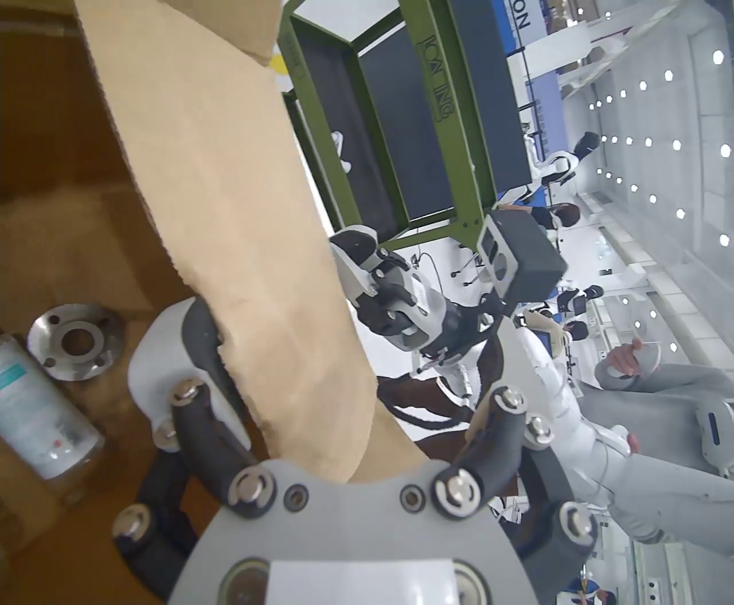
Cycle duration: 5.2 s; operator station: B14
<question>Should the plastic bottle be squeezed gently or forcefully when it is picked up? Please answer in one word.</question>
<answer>Gently</answer>
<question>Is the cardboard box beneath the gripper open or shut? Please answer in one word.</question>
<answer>Open</answer>
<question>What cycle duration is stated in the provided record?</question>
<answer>The stated cycle duration is 5.2 s.</answer>
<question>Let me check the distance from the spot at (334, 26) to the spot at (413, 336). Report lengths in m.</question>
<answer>2.264 metres</answer>
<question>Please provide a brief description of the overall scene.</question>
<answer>A grey and black gripper is positioned over the edge of a cardboard container holding a round metal part and a bottle. Beyond it are a green-framed structure, other robotic equipment and several people in a brightly lit indoor space.</answer>
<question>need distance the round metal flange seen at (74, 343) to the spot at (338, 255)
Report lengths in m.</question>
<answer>They're about 0.200 metres apart.</answer>
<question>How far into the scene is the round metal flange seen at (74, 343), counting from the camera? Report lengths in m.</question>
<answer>The round metal flange seen at (74, 343) sits about 0.183 metres away.</answer>
